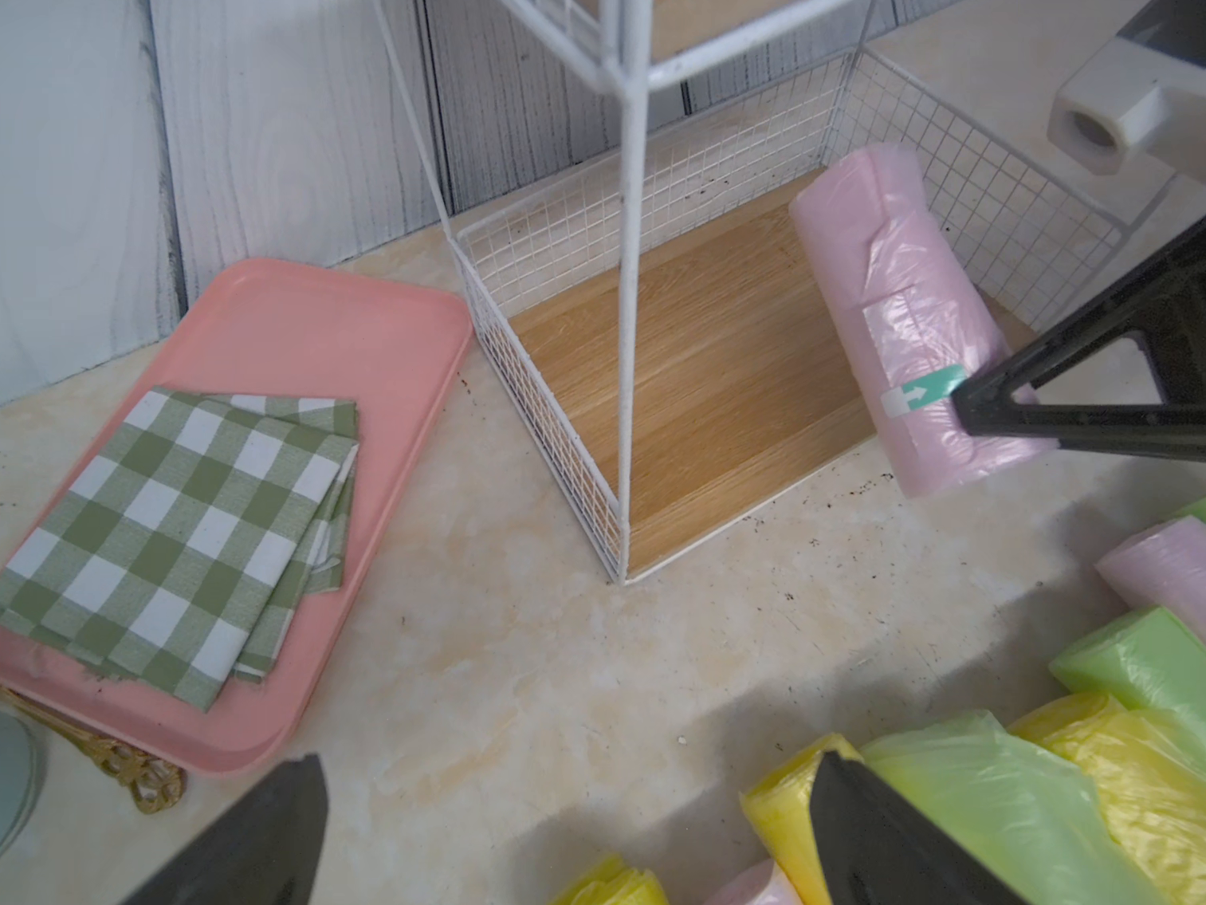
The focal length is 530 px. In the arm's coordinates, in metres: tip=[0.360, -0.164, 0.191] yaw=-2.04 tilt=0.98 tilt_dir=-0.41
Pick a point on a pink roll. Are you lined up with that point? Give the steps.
Pink roll: at (918, 332)
Where the gripper would land if lowered vertically: (583, 789)
Offset right in the picture ≈ 0.136 m
Offset up in the picture ≈ 0.142 m
Picture right, in the arm's axes = (cos(yaw), sin(yaw)) = (cos(-2.04), sin(-2.04)) = (-0.452, -0.892)
Picture up, in the arm's axes = (-sin(yaw), cos(yaw)) = (0.892, -0.452)
Move = offset right × picture right + offset up × picture up = 0.136 × (-0.452, -0.892) + 0.142 × (0.892, -0.452) = (0.065, -0.185) m
Goal = tip + move = (0.360, -0.164) + (0.065, -0.185) = (0.425, -0.349) m
Length of the move = √(0.065² + (-0.185)²) = 0.196 m
Lined up (within 0.02 m)? 0.196 ≥ 0.02, so no
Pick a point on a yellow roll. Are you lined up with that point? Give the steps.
Yellow roll: at (1173, 824)
Where the gripper would land if lowered vertically: (583, 789)
Offset right in the picture ≈ 0.212 m
Offset up in the picture ≈ -0.012 m
Picture right, in the arm's axes = (cos(yaw), sin(yaw)) = (cos(-2.04), sin(-2.04)) = (-0.452, -0.892)
Picture up, in the arm's axes = (-sin(yaw), cos(yaw)) = (0.892, -0.452)
Move = offset right × picture right + offset up × picture up = 0.212 × (-0.452, -0.892) + (-0.012) × (0.892, -0.452) = (-0.107, -0.184) m
Goal = tip + move = (0.360, -0.164) + (-0.107, -0.184) = (0.253, -0.348) m
Length of the move = √((-0.107)² + (-0.184)²) = 0.213 m
Lined up (within 0.02 m)? 0.213 ≥ 0.02, so no
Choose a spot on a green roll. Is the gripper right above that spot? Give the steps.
Green roll: at (1141, 658)
Where the gripper would land if lowered vertically: (583, 789)
Offset right in the picture ≈ 0.231 m
Offset up in the picture ≈ 0.043 m
Picture right, in the arm's axes = (cos(yaw), sin(yaw)) = (cos(-2.04), sin(-2.04)) = (-0.452, -0.892)
Picture up, in the arm's axes = (-sin(yaw), cos(yaw)) = (0.892, -0.452)
Move = offset right × picture right + offset up × picture up = 0.231 × (-0.452, -0.892) + 0.043 × (0.892, -0.452) = (-0.066, -0.225) m
Goal = tip + move = (0.360, -0.164) + (-0.066, -0.225) = (0.294, -0.389) m
Length of the move = √((-0.066)² + (-0.225)²) = 0.234 m
Lined up (within 0.02 m)? 0.234 ≥ 0.02, so no
